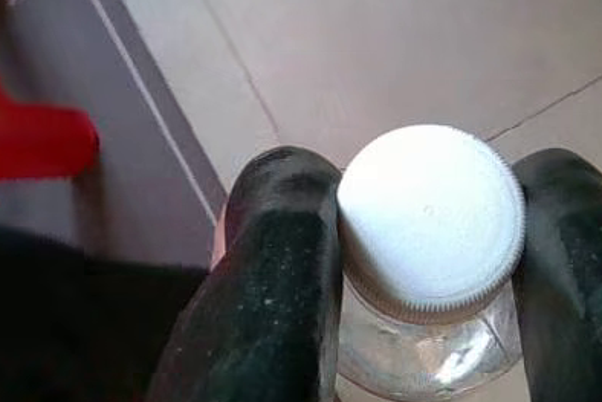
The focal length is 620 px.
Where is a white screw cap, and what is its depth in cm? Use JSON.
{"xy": [434, 219], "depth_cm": 8.2}
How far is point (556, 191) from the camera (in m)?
0.081
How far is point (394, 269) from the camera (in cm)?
8.0
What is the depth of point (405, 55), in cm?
66.2
